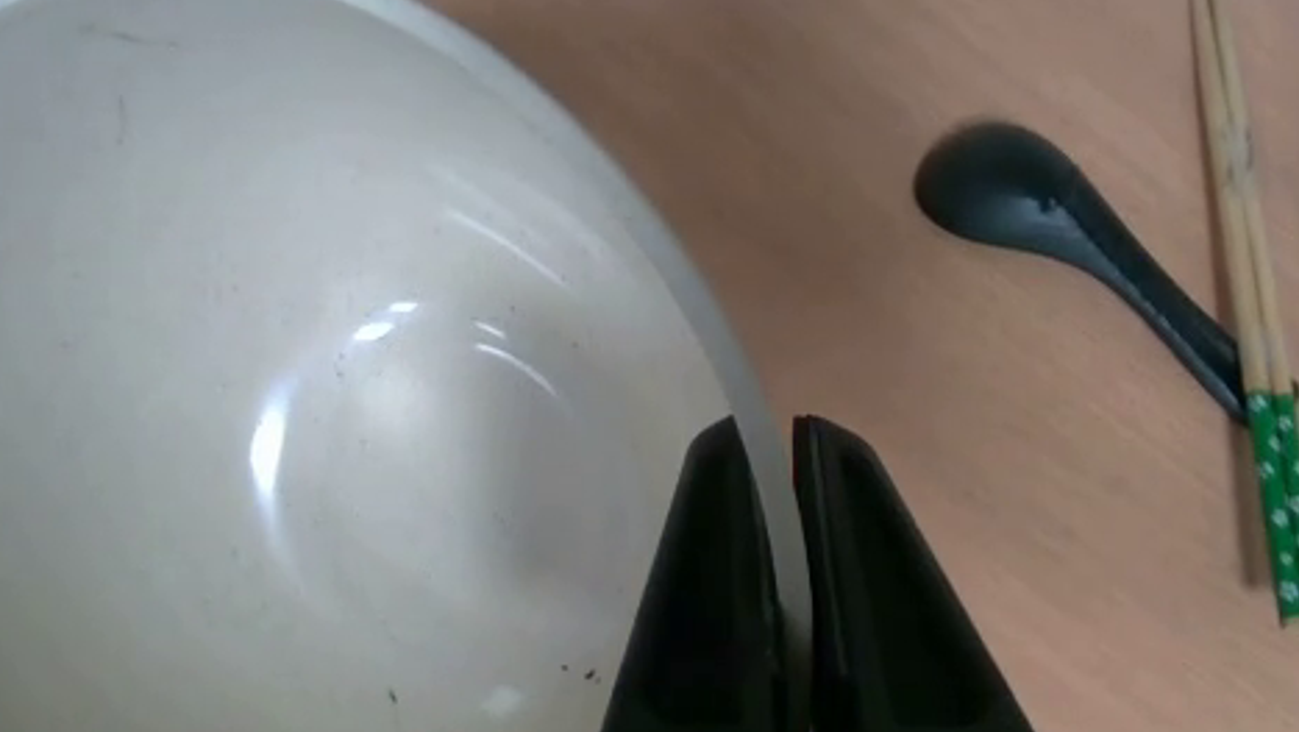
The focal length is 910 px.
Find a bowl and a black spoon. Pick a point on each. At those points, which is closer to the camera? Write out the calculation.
Bowl: at (285, 366), depth ≈ 16.0 cm
Black spoon: at (1002, 190), depth ≈ 27.6 cm
Depths: 16.0 < 27.6
Closer: bowl
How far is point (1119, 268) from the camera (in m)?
0.28
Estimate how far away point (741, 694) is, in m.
0.08
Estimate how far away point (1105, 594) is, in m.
0.28
